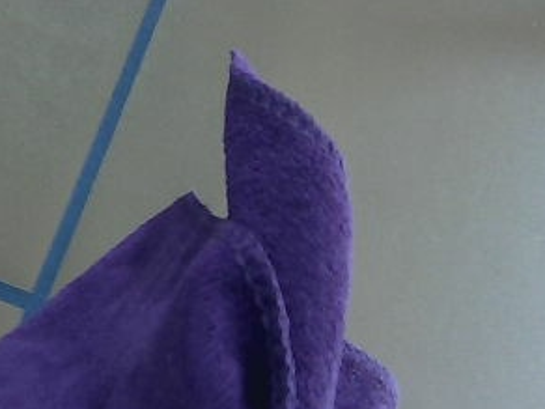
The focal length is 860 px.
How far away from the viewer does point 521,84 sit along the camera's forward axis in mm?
656

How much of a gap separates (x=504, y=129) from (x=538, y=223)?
0.229ft

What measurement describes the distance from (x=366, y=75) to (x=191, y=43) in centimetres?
12.8

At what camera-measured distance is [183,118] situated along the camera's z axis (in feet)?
1.784

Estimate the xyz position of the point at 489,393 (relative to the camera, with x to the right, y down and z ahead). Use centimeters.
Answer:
(13.8, 12.0, 58.3)

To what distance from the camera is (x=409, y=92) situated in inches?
24.21

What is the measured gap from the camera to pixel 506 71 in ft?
2.147

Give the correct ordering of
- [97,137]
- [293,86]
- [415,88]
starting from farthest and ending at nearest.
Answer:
1. [415,88]
2. [293,86]
3. [97,137]

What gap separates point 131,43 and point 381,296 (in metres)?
0.227

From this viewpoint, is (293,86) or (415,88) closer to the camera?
(293,86)

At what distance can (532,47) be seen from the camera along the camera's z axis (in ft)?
2.198

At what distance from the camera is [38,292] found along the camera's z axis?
483mm

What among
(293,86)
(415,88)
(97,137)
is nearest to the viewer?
(97,137)

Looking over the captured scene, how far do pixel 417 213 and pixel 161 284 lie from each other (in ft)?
1.405

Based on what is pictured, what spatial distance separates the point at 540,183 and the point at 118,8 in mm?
324

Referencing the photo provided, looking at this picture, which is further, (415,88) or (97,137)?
(415,88)

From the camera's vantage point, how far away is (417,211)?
1.950 ft

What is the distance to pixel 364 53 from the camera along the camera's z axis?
60.8 cm

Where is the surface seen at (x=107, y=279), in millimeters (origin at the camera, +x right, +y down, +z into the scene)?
(-39, 18, 202)

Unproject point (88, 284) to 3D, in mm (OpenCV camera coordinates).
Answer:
(-44, 19, 203)

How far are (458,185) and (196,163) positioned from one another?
18.9 centimetres

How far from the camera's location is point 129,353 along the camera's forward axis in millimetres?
172
